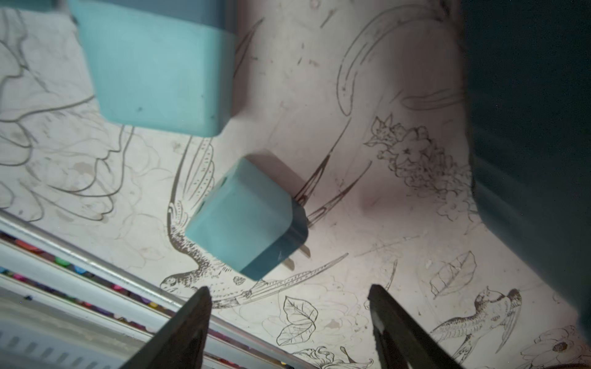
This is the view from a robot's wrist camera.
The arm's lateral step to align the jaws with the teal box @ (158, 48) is 4 cm left.
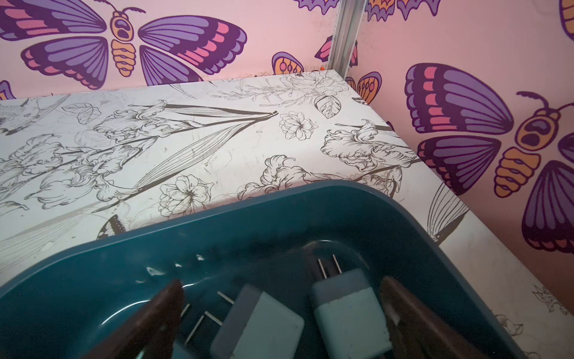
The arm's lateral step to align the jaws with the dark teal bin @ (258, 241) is 2 cm left.
